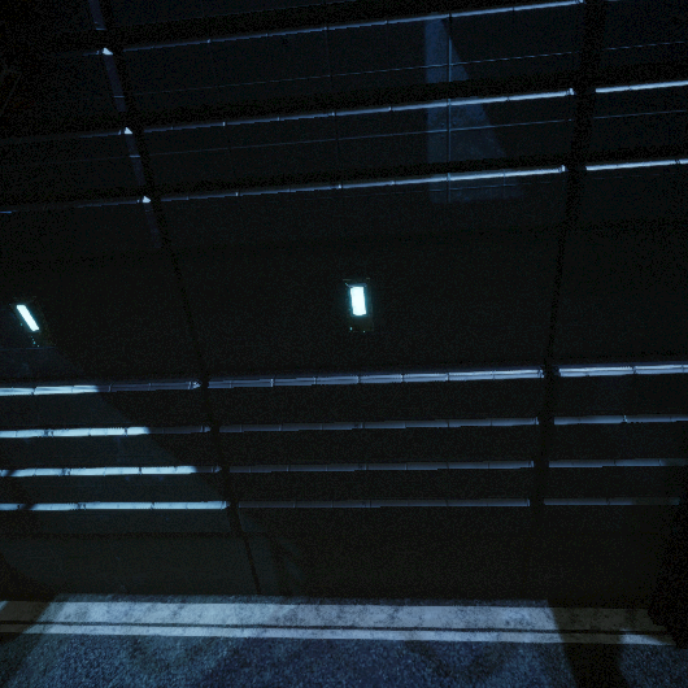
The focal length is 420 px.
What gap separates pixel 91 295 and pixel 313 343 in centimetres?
381

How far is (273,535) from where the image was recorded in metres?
9.25

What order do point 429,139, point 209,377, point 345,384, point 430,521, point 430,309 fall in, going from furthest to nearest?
point 430,521 → point 209,377 → point 345,384 → point 430,309 → point 429,139

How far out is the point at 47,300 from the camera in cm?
731

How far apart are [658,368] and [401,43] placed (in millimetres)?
6212

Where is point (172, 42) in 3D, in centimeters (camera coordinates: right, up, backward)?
(-221, 389, -529)

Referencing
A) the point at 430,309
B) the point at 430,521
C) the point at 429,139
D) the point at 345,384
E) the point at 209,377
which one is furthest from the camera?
the point at 430,521

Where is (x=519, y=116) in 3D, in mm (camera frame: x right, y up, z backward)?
(2289, 2957, -5148)

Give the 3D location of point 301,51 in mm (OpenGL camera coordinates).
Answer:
(-525, 3706, -5114)

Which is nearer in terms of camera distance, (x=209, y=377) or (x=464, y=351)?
(x=464, y=351)

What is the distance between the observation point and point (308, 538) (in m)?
9.18

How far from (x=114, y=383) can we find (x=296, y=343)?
349cm

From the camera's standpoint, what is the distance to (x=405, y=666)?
853 cm

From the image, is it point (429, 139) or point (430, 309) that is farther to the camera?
point (430, 309)

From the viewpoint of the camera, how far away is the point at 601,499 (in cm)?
778

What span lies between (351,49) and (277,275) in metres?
3.27

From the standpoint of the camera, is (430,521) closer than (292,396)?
No

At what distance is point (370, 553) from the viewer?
363 inches

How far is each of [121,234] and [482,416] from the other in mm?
6626

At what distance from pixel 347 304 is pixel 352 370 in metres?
1.28

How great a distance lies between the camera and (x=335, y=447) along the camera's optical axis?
25.5ft

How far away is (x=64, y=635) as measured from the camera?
392 inches

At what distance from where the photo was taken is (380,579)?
31.3 feet
